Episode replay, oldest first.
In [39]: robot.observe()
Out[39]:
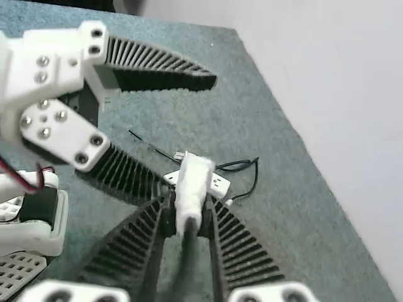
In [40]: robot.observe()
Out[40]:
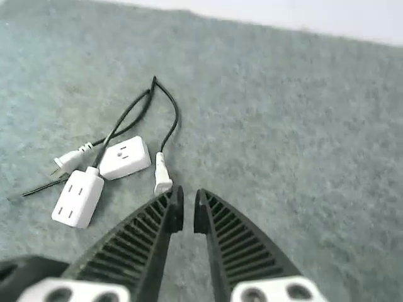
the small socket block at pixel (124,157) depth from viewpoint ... 28.6 cm
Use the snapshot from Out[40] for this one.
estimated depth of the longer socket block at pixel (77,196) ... 26.2 cm
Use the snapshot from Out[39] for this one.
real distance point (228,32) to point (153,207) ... 74.2 cm
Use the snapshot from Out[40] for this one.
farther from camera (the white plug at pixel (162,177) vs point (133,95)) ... point (133,95)
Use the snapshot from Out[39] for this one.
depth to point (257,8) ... 71.6 cm
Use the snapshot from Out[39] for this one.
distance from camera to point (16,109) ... 12.3 cm
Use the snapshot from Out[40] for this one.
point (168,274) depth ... 23.8 cm
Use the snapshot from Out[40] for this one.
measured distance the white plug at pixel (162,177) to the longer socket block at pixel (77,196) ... 7.8 cm
